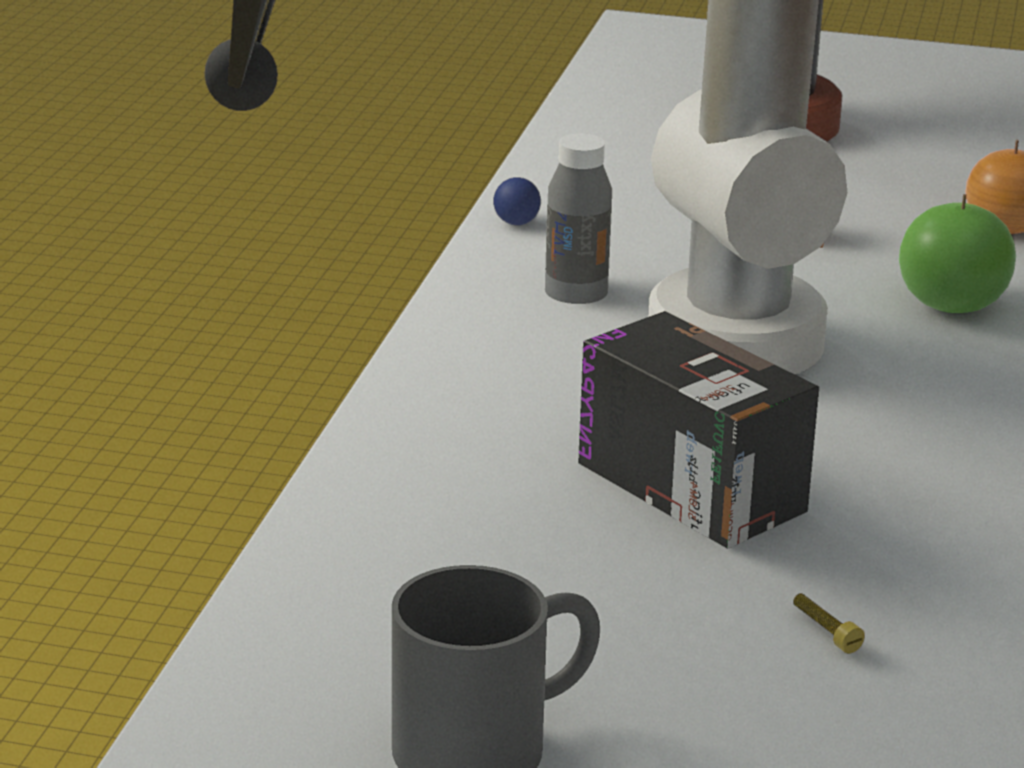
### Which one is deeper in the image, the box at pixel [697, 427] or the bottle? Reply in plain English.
The bottle is more distant.

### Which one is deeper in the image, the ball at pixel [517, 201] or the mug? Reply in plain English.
The ball is more distant.

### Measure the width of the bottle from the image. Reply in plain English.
Roughly 4 cm.

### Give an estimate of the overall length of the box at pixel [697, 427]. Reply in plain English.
Somewhere around 14 cm.

